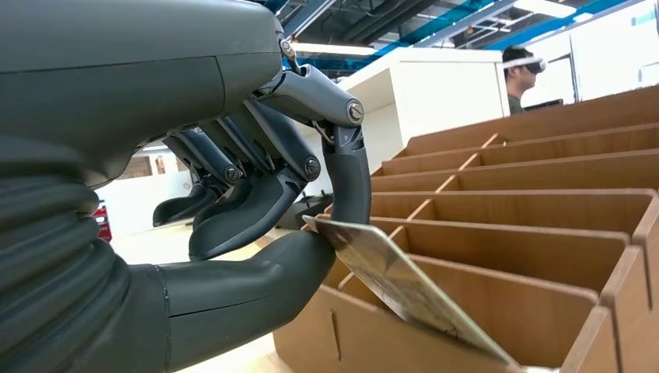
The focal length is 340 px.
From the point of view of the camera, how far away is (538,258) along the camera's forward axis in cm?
12.4

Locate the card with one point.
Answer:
(404, 287)

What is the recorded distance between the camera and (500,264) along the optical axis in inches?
5.42
